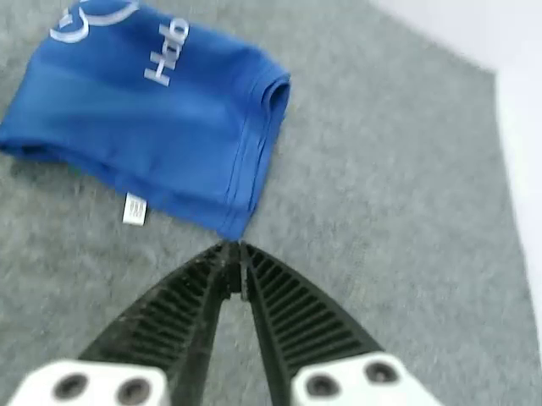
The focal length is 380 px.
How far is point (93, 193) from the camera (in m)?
0.267
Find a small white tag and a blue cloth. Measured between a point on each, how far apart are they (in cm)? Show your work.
Small white tag: pixel (136, 206), depth ≈ 27.3 cm
Blue cloth: pixel (179, 135), depth ≈ 29.4 cm
Gap across the image ≈ 6.0 cm
Depth gap = 29.4 - 27.3 = 2.1 cm
Total distance = √(gap across the image² + depth gap²) = √(6.0² + 2.1²) = 6.4 cm
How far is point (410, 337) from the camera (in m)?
0.318
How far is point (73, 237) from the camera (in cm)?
25.3
